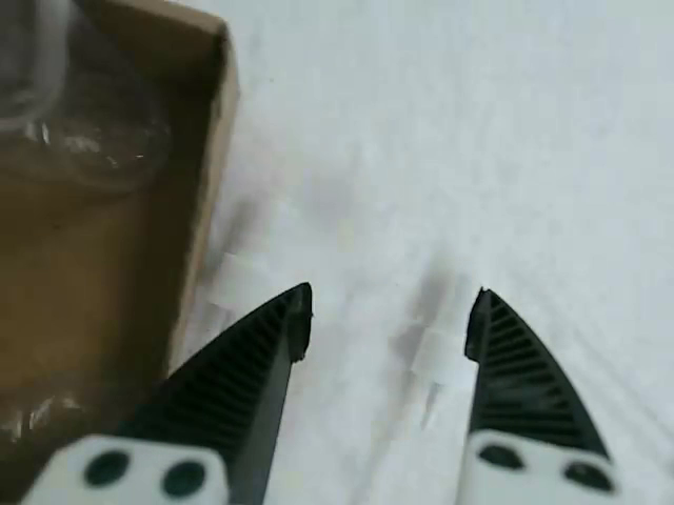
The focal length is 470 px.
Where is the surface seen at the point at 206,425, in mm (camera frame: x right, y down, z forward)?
(-25, 31, 87)

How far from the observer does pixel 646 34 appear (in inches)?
7.97

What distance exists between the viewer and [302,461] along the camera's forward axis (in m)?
0.179

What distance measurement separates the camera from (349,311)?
0.181 meters

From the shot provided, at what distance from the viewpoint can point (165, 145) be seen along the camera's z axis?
17.3cm

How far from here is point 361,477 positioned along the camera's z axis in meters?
0.181

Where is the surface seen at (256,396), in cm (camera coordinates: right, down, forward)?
(-1.8, 2.9, 9.6)

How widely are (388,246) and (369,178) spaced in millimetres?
27

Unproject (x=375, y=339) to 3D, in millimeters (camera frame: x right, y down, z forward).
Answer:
(11, 33, 183)

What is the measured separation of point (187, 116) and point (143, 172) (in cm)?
2.6

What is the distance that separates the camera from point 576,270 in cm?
19.6

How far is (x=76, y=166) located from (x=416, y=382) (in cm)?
14.7

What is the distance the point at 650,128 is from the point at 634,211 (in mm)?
36

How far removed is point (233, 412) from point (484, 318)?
0.065m

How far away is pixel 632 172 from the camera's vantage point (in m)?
0.200

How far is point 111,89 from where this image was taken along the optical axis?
0.553 feet

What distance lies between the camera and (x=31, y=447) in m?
0.166

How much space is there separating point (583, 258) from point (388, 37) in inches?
4.69
